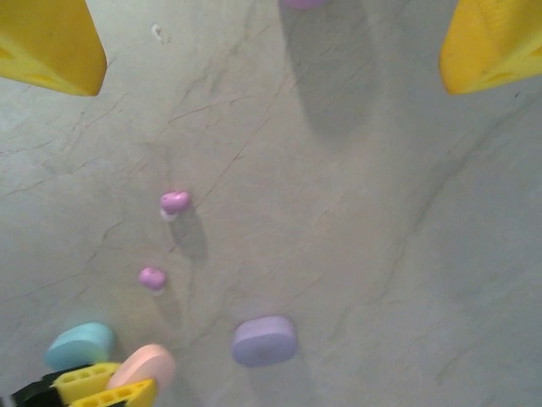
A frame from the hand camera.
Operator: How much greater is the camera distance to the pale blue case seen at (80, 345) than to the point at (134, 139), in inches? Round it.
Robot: 2 in more distance.
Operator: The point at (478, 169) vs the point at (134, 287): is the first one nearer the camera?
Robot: Yes.
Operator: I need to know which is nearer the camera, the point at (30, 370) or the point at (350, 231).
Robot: It looks like the point at (350, 231) is nearer.
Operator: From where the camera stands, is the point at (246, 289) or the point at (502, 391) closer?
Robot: The point at (246, 289), I think.
